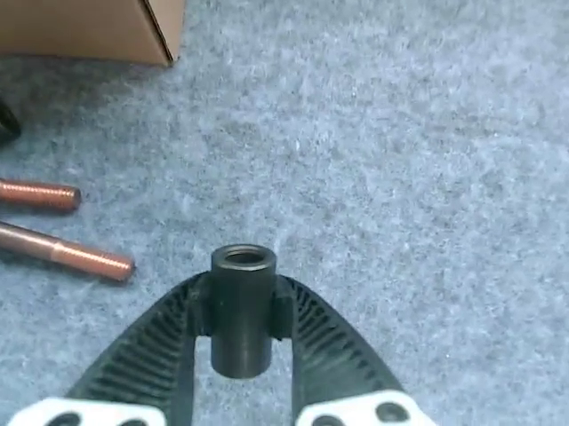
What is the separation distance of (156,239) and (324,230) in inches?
2.78

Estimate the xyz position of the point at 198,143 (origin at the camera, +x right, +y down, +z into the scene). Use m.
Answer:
(-0.041, -0.031, 0.176)

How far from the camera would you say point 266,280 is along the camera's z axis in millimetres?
116

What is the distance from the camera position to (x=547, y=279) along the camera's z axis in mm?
166

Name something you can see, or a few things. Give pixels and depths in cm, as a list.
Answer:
- black sleeve (243,334): 11.7 cm

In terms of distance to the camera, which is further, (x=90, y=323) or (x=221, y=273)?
(x=90, y=323)

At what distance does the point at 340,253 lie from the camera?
168 millimetres

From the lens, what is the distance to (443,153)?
0.573 ft

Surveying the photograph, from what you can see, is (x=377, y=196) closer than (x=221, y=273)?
No

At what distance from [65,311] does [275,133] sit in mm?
114

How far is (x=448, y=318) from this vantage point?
0.534 feet

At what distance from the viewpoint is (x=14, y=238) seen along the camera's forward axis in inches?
6.30

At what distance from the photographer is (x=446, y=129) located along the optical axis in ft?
0.579

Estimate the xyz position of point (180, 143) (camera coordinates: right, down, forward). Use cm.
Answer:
(-4.8, -3.1, 17.6)

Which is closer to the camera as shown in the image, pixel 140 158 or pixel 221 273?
pixel 221 273

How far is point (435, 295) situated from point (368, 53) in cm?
11.0

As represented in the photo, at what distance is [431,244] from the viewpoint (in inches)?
6.62

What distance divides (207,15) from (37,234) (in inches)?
4.77
